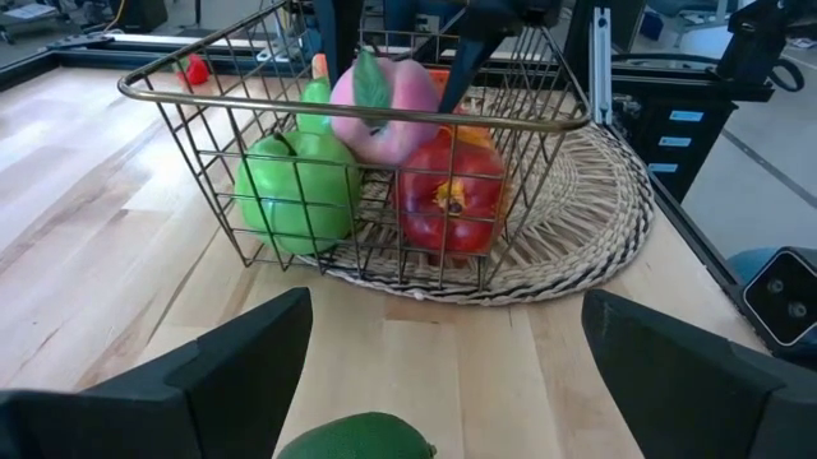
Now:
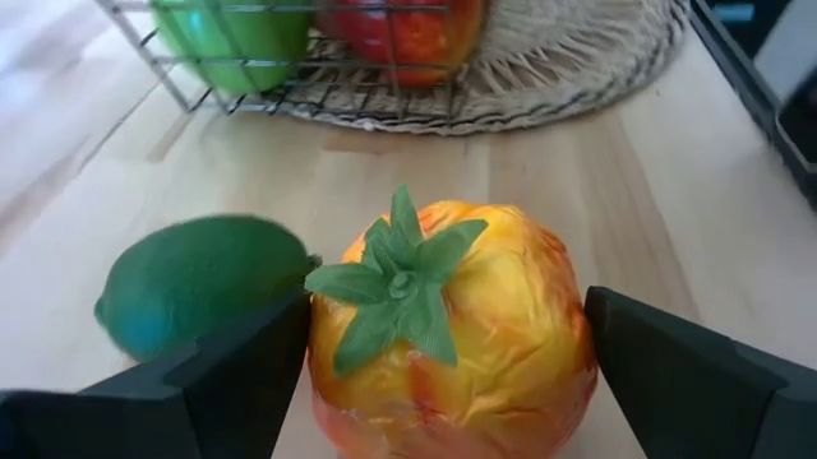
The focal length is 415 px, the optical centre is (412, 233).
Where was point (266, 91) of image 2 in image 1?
[319, 253]
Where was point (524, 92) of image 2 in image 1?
[543, 265]
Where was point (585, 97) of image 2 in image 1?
[593, 272]
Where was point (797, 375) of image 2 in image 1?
on the gripper
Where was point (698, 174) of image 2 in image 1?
hidden
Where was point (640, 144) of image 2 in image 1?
hidden
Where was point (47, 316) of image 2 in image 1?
out of view
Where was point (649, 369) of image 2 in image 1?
on the gripper
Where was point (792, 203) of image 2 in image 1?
hidden
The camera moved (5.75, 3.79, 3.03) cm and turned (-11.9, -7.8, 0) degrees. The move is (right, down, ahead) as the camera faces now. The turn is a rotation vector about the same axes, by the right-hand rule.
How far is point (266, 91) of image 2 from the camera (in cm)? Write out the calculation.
In image 1: (319, 253)
Lens distortion: small
Without the rotation = (319, 253) rotated by (11.9, 7.8, 0) degrees = (376, 167)
Shift in x = 376 - 266 = 110 px
Pixels from centre = 376 - 412 = -36 px
Depth = (focal length * move right - pixels from centre * move ahead) / shift = (415 * 5.75 - (-36) * 3.03) / 110 = (2386.25 - (-109.08)) / 110 = 2495.33 / 110 = 22.7 cm
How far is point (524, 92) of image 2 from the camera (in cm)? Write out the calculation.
In image 1: (543, 265)
Lens distortion: small
Without the rotation = (543, 265) rotated by (11.9, 7.8, 0) degrees = (609, 178)
Shift in y = 178 - 92 = 86 px
Pixels from centre = 178 - 233 = -55 px
Depth = (focal length * move down - pixels from centre * move ahead) / shift = (415 * 3.79 - (-55) * 3.03) / 86 = (1572.85 - (-166.65)) / 86 = 1739.5 / 86 = 20.2 cm
